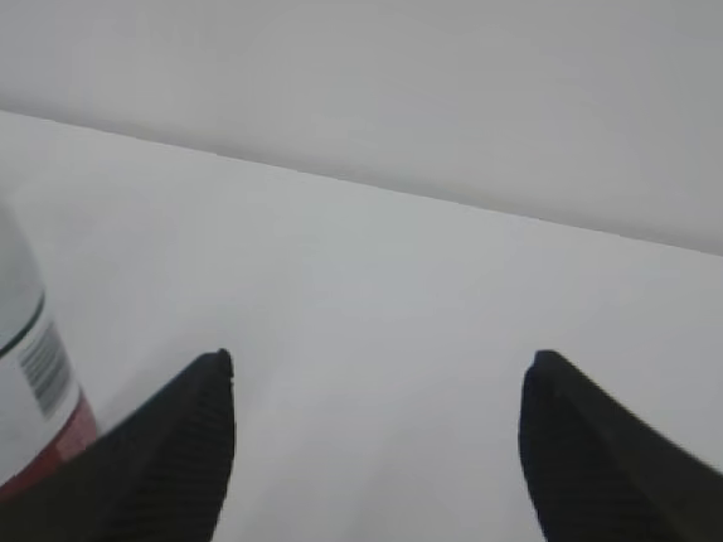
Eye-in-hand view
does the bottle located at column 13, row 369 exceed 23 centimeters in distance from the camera no
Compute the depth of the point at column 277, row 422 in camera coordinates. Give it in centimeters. Maybe 29.4 centimeters.
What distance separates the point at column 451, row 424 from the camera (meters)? It's roughly 0.290 meters from the lens.
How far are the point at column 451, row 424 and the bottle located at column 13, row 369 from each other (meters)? The distance is about 0.189 meters.
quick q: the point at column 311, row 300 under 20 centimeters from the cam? no
